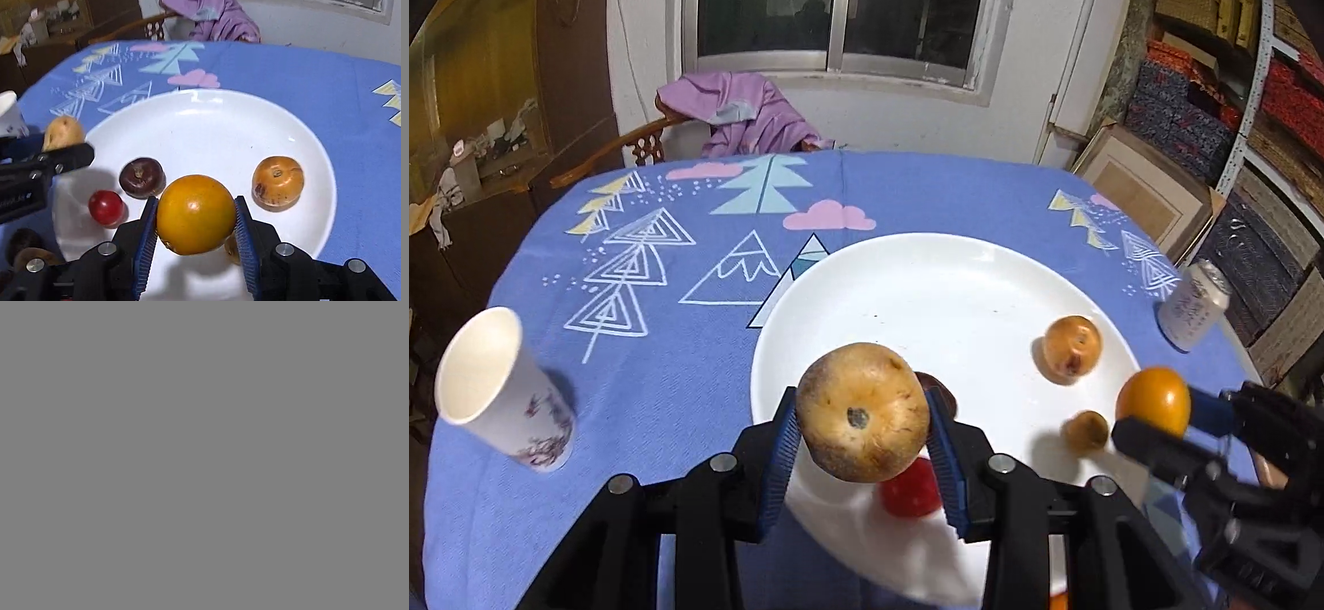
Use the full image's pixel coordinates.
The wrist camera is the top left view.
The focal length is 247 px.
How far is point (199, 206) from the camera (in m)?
0.101
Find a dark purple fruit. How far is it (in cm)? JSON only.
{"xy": [142, 177], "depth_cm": 21.8}
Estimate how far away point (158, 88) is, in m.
0.384
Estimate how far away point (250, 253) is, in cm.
8.1
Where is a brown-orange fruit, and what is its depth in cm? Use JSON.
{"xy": [278, 183], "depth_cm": 18.6}
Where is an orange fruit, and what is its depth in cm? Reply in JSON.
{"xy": [196, 214], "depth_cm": 9.9}
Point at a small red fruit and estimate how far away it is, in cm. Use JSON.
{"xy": [105, 207], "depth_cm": 19.1}
